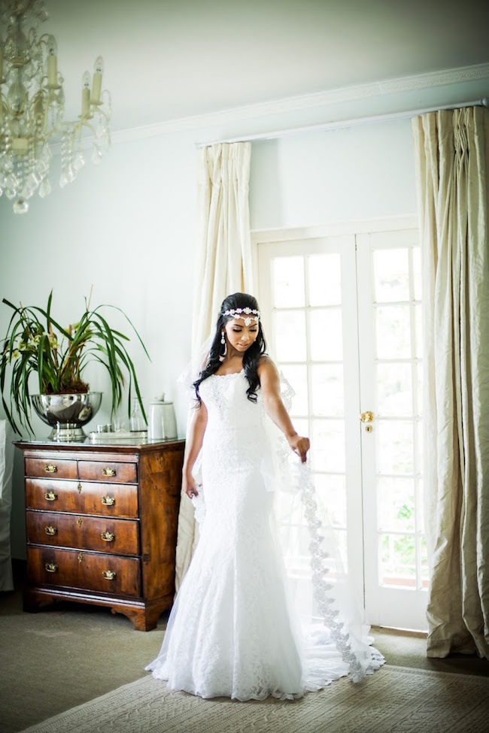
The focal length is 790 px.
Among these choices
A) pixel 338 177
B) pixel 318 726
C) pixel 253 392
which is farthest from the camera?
pixel 338 177

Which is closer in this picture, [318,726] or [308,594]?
[318,726]

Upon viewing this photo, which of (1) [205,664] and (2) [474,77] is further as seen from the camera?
(2) [474,77]

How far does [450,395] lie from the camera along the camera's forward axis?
3943mm

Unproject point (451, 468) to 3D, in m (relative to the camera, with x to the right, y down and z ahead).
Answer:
(1.02, 0.50, 3.92)

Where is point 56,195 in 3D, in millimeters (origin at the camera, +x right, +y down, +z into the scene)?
(-1291, -1175, 5461)

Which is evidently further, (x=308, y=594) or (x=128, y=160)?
(x=128, y=160)

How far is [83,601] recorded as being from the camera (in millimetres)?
4512

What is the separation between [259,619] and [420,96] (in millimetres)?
2781

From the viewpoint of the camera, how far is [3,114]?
3301mm

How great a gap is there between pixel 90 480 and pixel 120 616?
821 mm

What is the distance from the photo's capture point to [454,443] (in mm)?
3941

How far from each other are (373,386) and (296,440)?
104cm

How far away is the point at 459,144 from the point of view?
3988 millimetres

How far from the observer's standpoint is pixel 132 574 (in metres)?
4.33

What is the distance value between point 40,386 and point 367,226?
217cm

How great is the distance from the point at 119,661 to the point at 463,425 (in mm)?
2028

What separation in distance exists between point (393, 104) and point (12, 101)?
2047 mm

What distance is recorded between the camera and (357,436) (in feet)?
14.6

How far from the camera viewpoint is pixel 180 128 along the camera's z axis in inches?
191

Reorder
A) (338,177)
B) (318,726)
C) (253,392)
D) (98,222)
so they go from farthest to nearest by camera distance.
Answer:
1. (98,222)
2. (338,177)
3. (253,392)
4. (318,726)

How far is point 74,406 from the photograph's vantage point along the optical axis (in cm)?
482

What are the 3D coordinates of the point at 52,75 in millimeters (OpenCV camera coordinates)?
(-774, -1172, 3195)
